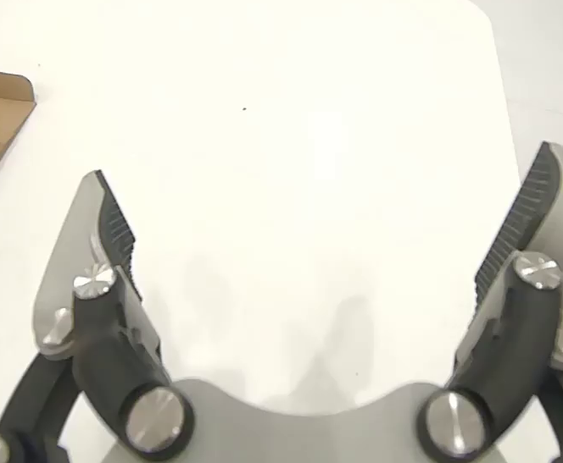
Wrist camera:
I want to know how far point x=395, y=67 is from the camera.
Answer: ~14.2 inches
What depth would a depth sensor at the camera report for point x=76, y=454?
Answer: ~8.4 inches
How far into the scene is point x=559, y=162, counting from the camera?
Answer: ~3.3 inches
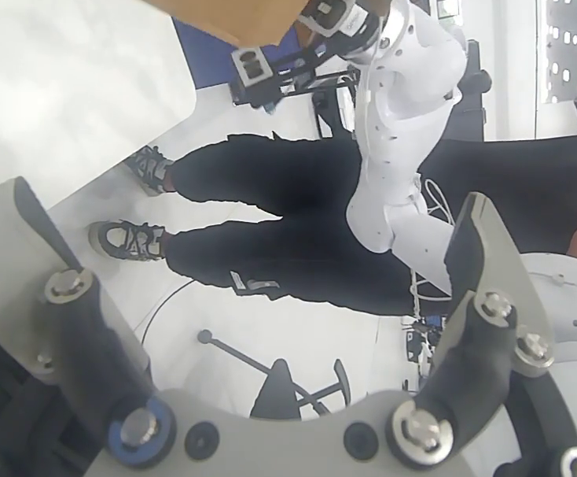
I want to know how far point x=65, y=212 is from the camera.
Answer: ~46.2 inches
What depth would a depth sensor at the camera report for point x=199, y=286?
Answer: ~70.9 inches
How far into the scene is point x=375, y=378, counting from the camera?
Answer: ~176.7 inches
